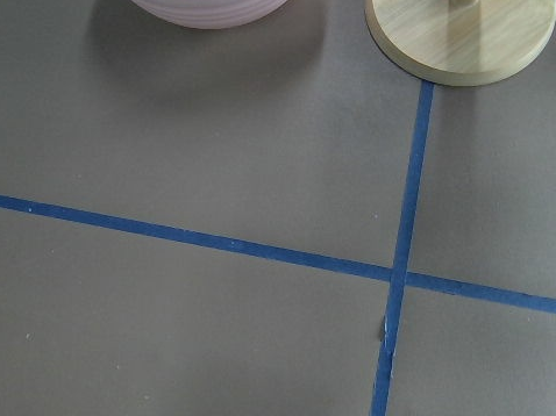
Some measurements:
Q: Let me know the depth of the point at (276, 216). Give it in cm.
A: about 40.9 cm
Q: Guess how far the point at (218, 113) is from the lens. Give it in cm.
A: about 43.7 cm
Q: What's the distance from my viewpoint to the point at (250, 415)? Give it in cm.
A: about 37.0 cm
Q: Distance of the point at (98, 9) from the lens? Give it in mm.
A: about 472 mm
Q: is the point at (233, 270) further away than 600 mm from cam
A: no
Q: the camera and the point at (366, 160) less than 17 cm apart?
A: no
